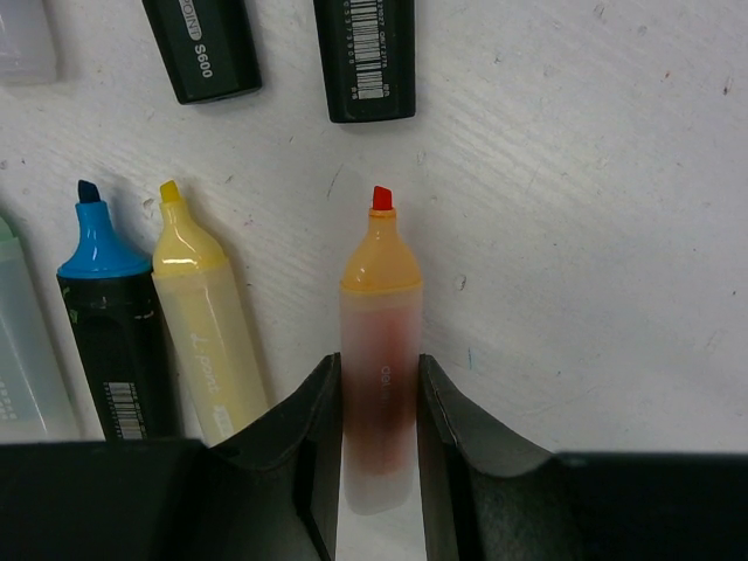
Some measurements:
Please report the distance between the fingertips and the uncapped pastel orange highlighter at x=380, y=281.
1.4 in.
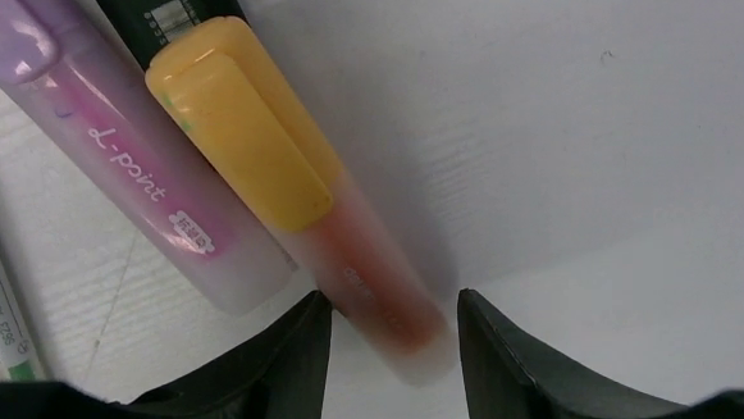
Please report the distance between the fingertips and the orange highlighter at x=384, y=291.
0.8 in.
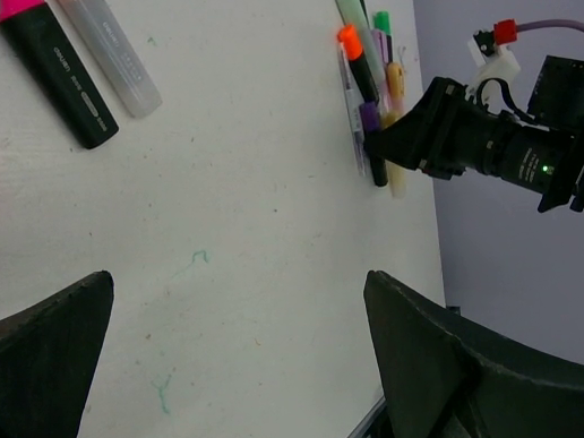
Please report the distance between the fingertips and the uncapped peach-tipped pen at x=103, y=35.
6.8 in.
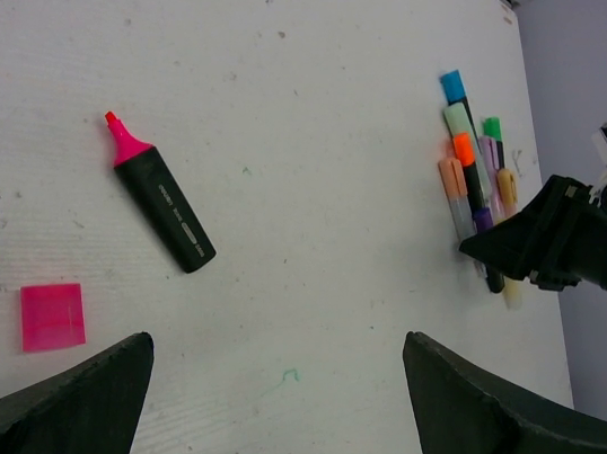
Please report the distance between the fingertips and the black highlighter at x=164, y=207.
5.4 in.
